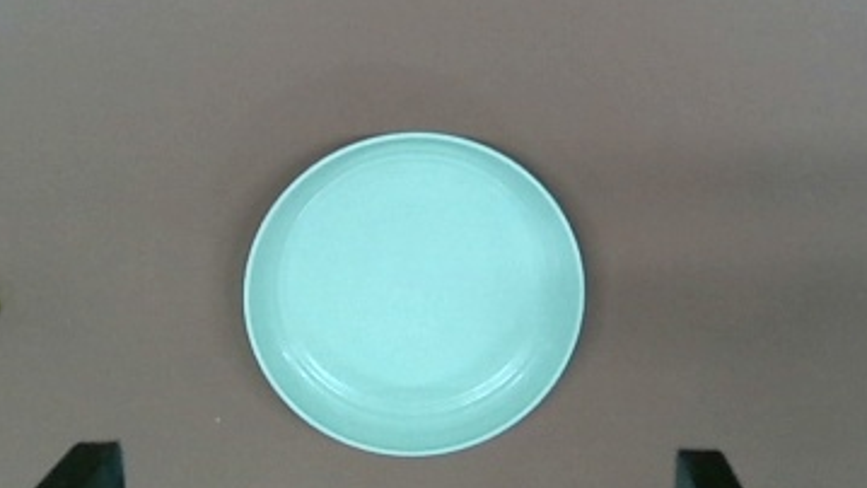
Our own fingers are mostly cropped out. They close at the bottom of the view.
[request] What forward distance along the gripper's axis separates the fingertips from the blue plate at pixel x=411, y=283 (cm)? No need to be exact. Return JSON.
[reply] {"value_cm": 39}
